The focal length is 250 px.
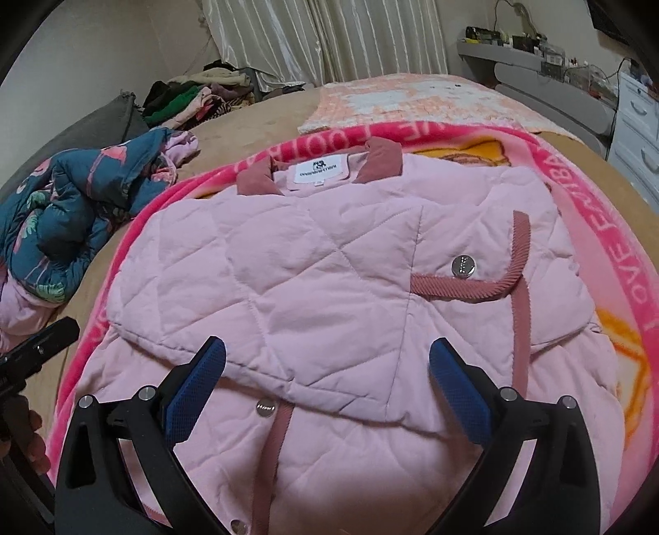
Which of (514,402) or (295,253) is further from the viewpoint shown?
(295,253)

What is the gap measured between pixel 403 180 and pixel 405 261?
114 mm

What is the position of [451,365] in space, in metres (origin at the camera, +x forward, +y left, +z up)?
(0.086, -0.048, -0.037)

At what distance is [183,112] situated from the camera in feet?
4.260

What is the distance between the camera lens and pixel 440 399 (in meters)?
0.104

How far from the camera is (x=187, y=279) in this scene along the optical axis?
0.590 ft

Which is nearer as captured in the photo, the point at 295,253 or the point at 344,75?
the point at 295,253

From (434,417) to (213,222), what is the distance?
8.89 inches

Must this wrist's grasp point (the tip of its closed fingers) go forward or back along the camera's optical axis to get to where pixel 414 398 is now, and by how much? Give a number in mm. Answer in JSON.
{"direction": "back", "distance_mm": 20}

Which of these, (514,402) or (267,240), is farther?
(267,240)

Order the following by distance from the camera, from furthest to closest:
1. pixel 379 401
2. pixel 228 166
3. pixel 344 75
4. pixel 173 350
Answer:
1. pixel 344 75
2. pixel 228 166
3. pixel 173 350
4. pixel 379 401

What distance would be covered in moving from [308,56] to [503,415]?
2.479 meters

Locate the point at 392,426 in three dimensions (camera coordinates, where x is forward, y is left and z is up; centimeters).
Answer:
(12.2, -3.7, -9.0)

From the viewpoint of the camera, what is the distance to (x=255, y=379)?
13.6 centimetres

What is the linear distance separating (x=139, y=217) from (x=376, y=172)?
0.498m

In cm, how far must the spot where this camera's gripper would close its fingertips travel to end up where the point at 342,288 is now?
3.4

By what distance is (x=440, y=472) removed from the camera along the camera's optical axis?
0.095 m

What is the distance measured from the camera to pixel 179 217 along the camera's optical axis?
24.2cm

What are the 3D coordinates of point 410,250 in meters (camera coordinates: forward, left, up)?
(0.150, -0.050, 0.012)

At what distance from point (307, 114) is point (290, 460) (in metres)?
0.868

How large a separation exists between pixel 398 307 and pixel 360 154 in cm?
25.6

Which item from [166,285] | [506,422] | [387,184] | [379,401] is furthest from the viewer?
[387,184]

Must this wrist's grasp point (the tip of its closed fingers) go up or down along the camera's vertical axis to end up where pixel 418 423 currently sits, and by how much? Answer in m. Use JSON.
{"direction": "down", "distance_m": 0.042}

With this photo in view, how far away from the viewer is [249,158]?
424mm

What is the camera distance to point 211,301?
162 millimetres

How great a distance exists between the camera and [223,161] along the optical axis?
1.999 feet

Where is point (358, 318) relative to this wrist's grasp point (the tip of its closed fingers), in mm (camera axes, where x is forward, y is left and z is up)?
(8, -15, 10)
